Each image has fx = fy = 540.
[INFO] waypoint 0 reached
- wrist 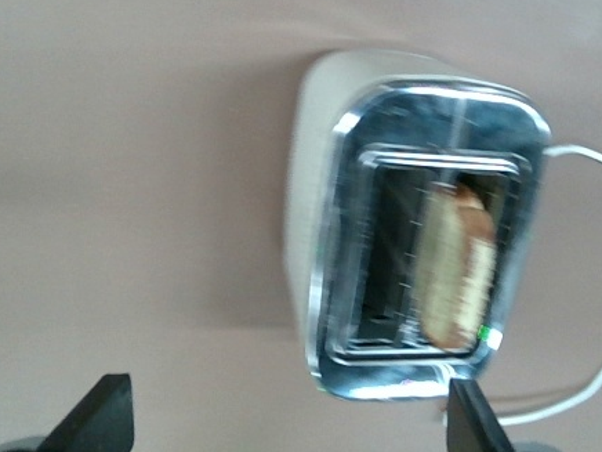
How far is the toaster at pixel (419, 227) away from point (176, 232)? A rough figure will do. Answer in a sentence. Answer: Measured point to point, the toaster at pixel (419, 227) and point (176, 232) are 26 cm apart.
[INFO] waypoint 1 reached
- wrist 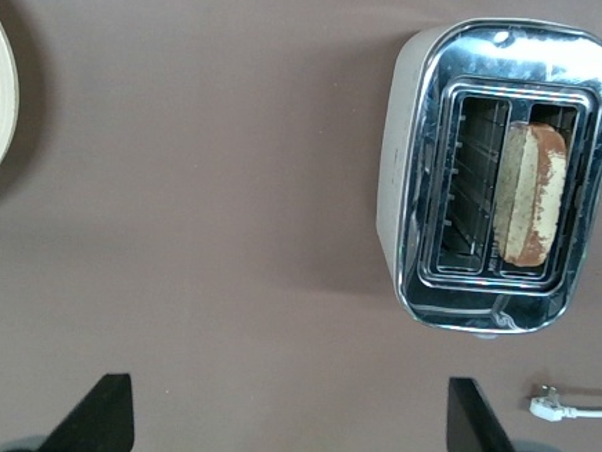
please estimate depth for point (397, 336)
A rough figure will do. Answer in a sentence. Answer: From the lens, point (397, 336) is about 65 cm away.
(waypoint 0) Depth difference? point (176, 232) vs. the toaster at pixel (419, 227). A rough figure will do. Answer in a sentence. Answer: Along the optical axis, point (176, 232) lies beyond the toaster at pixel (419, 227) by 17 cm.
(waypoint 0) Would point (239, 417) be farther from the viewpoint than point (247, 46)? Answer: yes
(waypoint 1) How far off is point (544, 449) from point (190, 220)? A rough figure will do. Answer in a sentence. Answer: As the crow flies, point (190, 220) to point (544, 449) is 54 cm.
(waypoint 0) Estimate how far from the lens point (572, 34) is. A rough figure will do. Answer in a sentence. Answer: Point (572, 34) appears at a camera distance of 50 cm.
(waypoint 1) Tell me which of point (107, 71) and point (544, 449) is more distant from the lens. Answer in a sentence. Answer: Ranking point (107, 71) and point (544, 449) by depth, the farther comes out as point (544, 449).
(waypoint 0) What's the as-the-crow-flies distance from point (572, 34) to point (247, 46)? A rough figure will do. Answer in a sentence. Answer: The Euclidean distance from point (572, 34) to point (247, 46) measures 32 cm.
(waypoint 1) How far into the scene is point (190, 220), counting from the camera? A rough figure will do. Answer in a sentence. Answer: Measured from the camera, point (190, 220) is 61 cm away.
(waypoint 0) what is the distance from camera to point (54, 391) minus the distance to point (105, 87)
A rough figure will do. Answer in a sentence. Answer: Along the optical axis, point (54, 391) is offset behind point (105, 87) by 12 cm.
